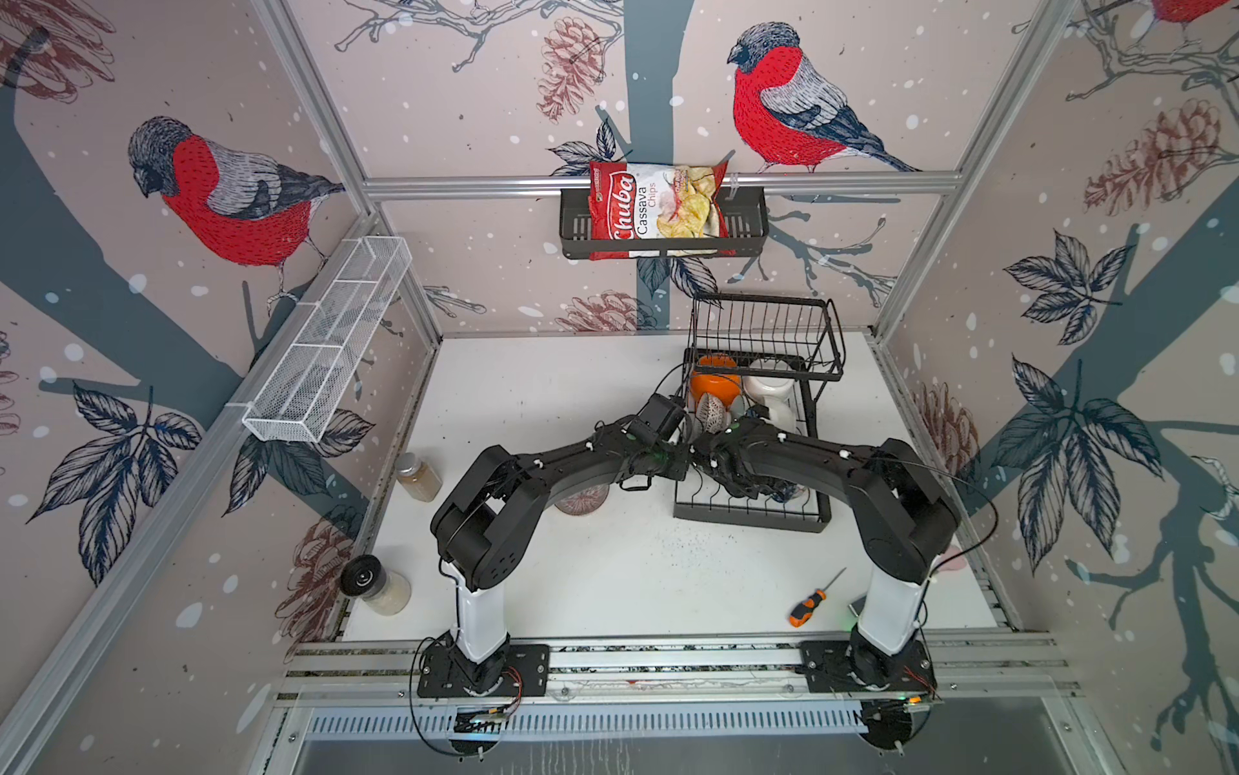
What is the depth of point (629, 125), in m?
0.898
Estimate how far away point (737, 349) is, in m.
1.146
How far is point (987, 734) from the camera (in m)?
0.710
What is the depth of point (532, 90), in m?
0.839
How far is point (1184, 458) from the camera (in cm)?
57.5
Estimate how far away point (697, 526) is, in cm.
90.2
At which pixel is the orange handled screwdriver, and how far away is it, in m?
(803, 613), 0.790 m
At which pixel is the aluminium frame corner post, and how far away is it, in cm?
(273, 16), 71.4 cm
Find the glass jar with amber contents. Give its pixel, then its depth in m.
(416, 476), 0.882 m
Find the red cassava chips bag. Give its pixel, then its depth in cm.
(626, 199), 88.2 cm
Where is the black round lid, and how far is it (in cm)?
(362, 567), 74.2 cm
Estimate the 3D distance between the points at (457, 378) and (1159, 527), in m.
1.275
